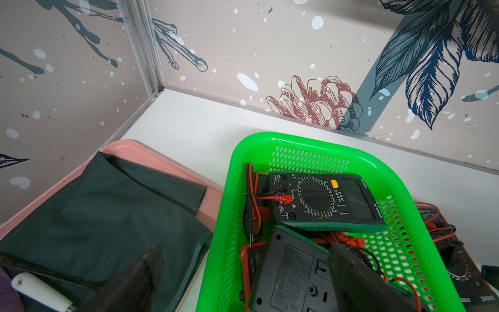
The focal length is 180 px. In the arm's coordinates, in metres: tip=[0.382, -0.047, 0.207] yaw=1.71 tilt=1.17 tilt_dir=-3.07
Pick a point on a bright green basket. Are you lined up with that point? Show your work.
Bright green basket: at (404, 248)
Spot straight below the gripper: (229, 281)
Error right in the image ≈ 0.230 m
Error up in the image ≈ 0.034 m
Image right, in the arm's axes = (cos(yaw), sin(yaw)) = (cos(1.71), sin(1.71)) = (-0.139, 0.990)
Image up, in the arm's axes = (-sin(yaw), cos(yaw)) = (-0.990, -0.139)
Move = error right * image right + error up * image up = 0.230 * (-0.139, 0.990) + 0.034 * (-0.990, -0.139) = (-0.066, 0.223) m
Goal = tip + move = (0.382, -0.047) + (-0.066, 0.223) = (0.316, 0.176) m
Length of the move = sqrt((-0.066)^2 + 0.223^2) = 0.233 m
Lined up (within 0.02 m)? 0.233 >= 0.02, so no
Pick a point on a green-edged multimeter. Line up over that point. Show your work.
Green-edged multimeter: at (333, 204)
Spot straight below the gripper: (229, 281)
Error right in the image ≈ 0.142 m
Error up in the image ≈ 0.084 m
Image right, in the arm's axes = (cos(yaw), sin(yaw)) = (cos(1.71), sin(1.71)) = (-0.139, 0.990)
Image up, in the arm's axes = (-sin(yaw), cos(yaw)) = (-0.990, -0.139)
Move = error right * image right + error up * image up = 0.142 * (-0.139, 0.990) + 0.084 * (-0.990, -0.139) = (-0.103, 0.129) m
Goal = tip + move = (0.382, -0.047) + (-0.103, 0.129) = (0.279, 0.082) m
Length of the move = sqrt((-0.103)^2 + 0.129^2) = 0.165 m
Already lined up (within 0.02 m)? 0.165 >= 0.02, so no
